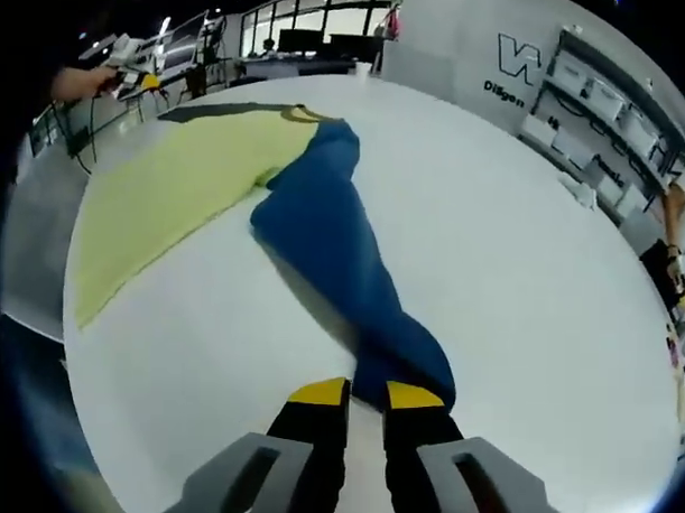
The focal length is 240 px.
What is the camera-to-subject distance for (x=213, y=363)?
0.114 m

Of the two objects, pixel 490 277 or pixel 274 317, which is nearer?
pixel 274 317

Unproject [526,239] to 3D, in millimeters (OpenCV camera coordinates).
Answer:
(219, -25, 222)

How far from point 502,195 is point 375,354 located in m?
0.303

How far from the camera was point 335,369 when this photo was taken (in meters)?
0.122

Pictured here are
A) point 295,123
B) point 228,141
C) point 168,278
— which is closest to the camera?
point 168,278

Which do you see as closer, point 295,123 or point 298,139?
point 298,139

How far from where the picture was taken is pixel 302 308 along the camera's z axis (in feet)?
0.473

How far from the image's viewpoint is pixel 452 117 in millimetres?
558

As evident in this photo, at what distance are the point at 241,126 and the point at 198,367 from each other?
1.201 ft

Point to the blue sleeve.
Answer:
(326, 239)

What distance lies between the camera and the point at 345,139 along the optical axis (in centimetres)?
29.7

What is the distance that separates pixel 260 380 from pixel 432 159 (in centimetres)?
33.5

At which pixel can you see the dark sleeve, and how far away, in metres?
(213, 110), 0.421 metres

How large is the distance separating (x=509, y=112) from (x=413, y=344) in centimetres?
261.3

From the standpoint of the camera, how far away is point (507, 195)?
0.284m

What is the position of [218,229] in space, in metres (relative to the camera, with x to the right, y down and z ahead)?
(-0.105, -0.024, 0.181)

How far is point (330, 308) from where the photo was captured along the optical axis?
0.480 feet

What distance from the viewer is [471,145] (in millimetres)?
402
